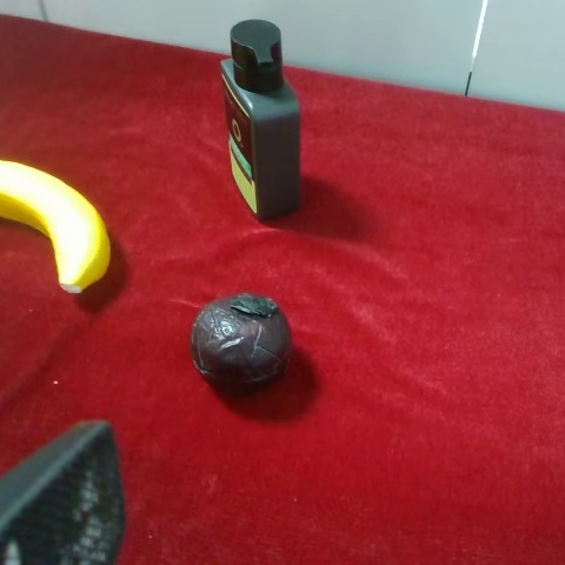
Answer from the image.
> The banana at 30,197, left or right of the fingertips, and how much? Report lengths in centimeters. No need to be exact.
left 23 centimeters
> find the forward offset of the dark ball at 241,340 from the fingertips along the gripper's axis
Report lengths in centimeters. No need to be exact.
25 centimeters
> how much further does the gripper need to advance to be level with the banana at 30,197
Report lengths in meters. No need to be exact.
0.37 meters
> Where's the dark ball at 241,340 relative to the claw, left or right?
left
